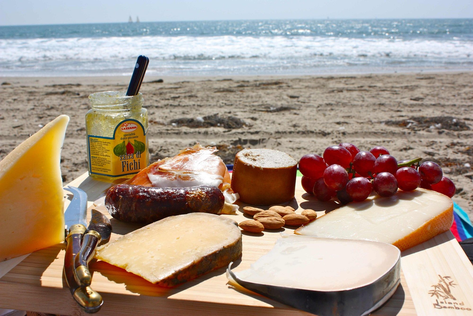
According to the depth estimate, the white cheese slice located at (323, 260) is 38.0 cm from the camera.
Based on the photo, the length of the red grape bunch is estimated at 15.4 cm.
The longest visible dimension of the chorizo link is 10.7 cm.
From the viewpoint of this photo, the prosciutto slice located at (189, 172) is 52.6 cm away.
